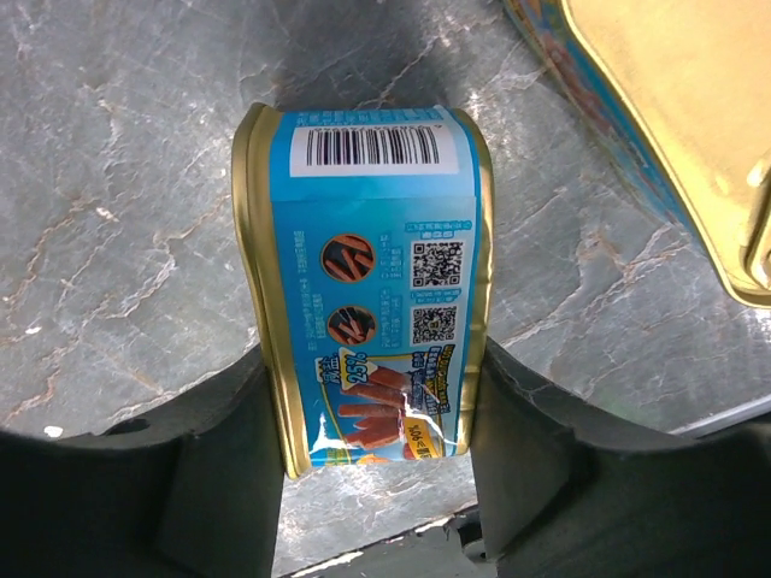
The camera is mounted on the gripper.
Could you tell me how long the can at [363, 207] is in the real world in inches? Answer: Maybe 3.4 inches.
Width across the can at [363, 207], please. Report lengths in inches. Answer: Around 2.0 inches, I'd say.
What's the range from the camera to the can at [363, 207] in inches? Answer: I'd say 3.5 inches.
